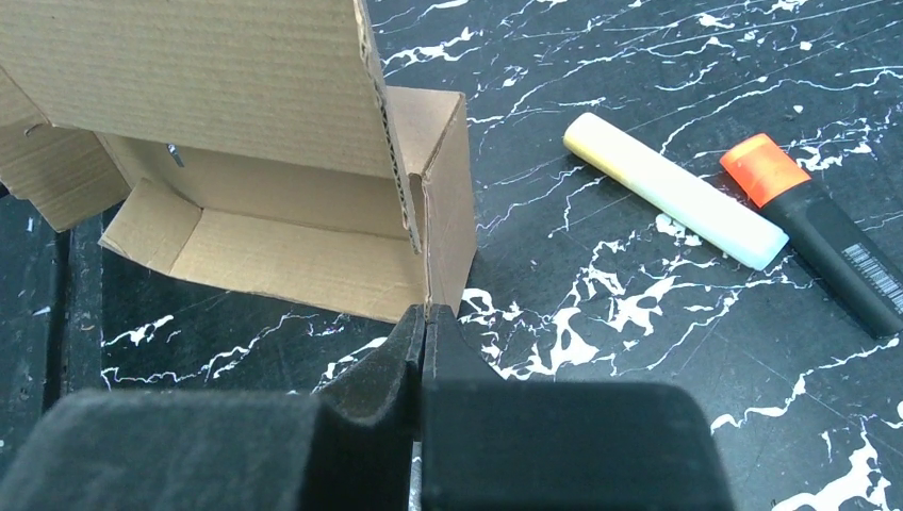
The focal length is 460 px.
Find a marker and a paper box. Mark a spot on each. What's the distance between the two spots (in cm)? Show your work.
Marker: at (835, 247), depth ≈ 20.3 cm
Paper box: at (311, 212), depth ≈ 25.5 cm
Difference in the image plane ≈ 24.9 cm
Depth difference = 25.5 - 20.3 = 5.2 cm
Distance = √(difference in the image plane² + depth difference²) = √(24.9² + 5.2²) = 25.4 cm
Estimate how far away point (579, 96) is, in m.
0.280
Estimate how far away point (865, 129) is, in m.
0.240
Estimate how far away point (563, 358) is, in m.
0.216
